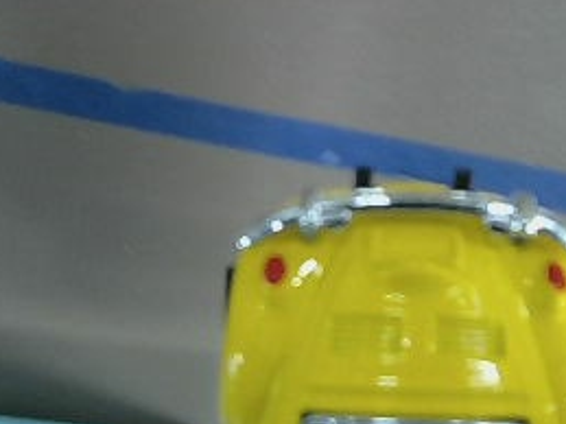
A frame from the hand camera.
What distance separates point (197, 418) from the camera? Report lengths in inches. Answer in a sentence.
The range from the camera to point (197, 418) is 10.4 inches.
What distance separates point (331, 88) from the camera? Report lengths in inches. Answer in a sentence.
The range from the camera to point (331, 88) is 8.5 inches.
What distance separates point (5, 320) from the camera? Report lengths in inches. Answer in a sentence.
The range from the camera to point (5, 320) is 9.7 inches.
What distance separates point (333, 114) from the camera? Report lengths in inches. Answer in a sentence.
The range from the camera to point (333, 114) is 8.6 inches.
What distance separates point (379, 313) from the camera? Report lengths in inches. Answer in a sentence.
The range from the camera to point (379, 313) is 5.0 inches.
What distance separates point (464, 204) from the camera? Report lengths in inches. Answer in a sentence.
The range from the camera to point (464, 204) is 5.3 inches.
